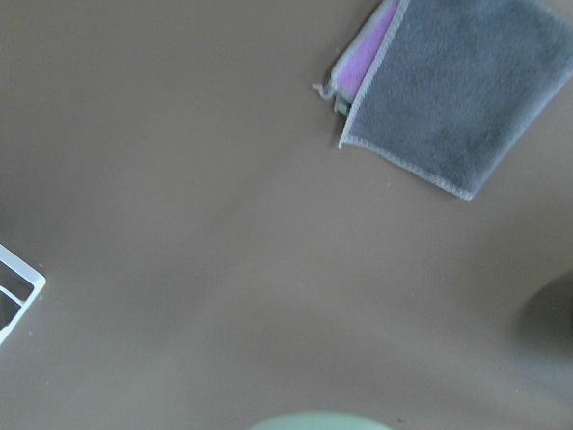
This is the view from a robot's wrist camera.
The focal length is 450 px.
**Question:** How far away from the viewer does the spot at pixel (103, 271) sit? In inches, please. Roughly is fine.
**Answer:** That's 15 inches.

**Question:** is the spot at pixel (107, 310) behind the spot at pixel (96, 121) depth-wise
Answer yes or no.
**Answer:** Yes

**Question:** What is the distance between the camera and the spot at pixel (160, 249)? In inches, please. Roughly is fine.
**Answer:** Approximately 14 inches.

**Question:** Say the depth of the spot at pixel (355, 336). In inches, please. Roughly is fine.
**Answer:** Somewhere near 15 inches.

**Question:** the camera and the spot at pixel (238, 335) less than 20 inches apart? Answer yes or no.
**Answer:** Yes

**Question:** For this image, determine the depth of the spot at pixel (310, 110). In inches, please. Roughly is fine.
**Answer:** 13 inches.

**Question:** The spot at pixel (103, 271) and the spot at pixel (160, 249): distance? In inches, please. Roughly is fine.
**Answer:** 2 inches or so.

